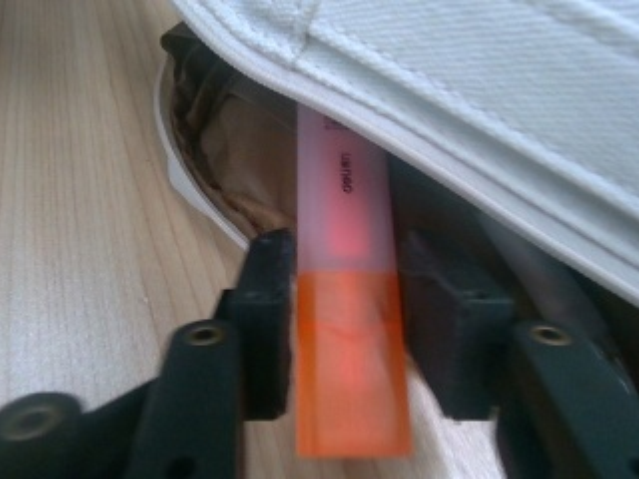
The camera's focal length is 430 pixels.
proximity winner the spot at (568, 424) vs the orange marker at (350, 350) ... the spot at (568, 424)
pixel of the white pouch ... (528, 110)
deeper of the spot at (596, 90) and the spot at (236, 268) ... the spot at (236, 268)
